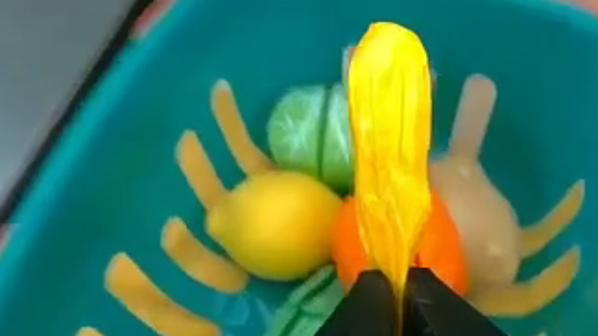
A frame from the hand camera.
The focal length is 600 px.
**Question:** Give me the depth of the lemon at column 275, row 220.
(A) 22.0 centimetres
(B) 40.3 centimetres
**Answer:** (A)

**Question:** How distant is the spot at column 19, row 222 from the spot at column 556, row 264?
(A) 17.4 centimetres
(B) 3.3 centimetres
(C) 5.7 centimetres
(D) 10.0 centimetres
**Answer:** (A)

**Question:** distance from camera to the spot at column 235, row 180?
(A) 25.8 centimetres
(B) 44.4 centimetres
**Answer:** (A)

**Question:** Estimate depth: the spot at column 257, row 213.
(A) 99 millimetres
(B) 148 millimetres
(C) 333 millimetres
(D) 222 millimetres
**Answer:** (D)

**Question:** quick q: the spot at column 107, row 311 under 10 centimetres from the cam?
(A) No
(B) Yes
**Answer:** (A)

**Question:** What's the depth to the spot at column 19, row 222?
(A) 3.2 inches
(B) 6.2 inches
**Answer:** (B)

